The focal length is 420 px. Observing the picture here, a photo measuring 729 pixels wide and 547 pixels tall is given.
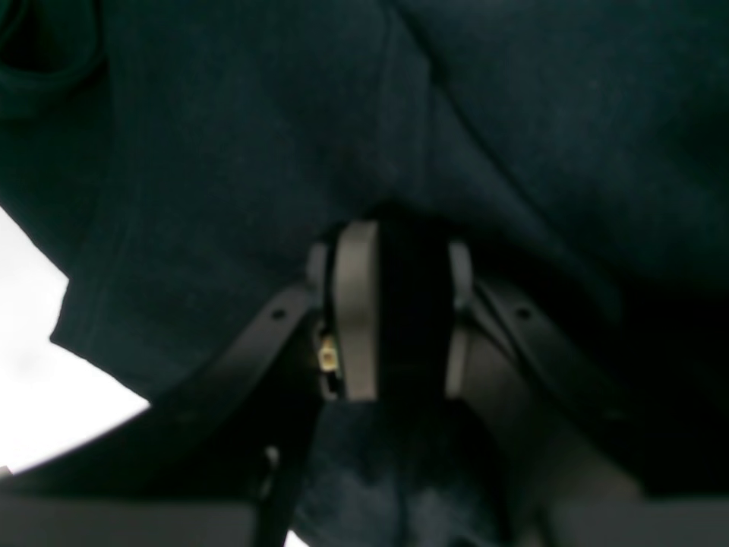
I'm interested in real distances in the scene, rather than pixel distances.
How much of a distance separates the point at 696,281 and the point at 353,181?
8.4cm

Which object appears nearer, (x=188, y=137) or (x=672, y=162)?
(x=672, y=162)

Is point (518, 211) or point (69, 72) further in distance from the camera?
point (69, 72)

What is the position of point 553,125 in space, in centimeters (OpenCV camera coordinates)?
(4.2, -3.3, 8.9)

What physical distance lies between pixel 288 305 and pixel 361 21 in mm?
75

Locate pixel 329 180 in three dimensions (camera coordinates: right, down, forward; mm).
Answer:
(-9, -26, 118)

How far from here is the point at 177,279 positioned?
0.145 m

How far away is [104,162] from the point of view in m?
0.156

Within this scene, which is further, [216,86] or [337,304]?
[216,86]

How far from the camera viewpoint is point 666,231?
0.081 meters

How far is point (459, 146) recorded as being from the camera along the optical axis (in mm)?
98

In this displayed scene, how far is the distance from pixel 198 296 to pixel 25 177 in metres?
0.087

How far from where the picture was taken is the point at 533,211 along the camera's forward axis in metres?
0.094

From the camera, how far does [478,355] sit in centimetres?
8.9

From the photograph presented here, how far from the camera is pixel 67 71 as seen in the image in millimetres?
152

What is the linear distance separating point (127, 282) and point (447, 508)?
127mm

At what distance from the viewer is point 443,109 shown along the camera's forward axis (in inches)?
3.90

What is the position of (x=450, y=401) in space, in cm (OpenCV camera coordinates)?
(2.2, 3.3, 10.5)

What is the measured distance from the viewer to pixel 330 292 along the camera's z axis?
0.306ft

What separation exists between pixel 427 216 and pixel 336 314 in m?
0.035

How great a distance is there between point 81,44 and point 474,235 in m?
0.149
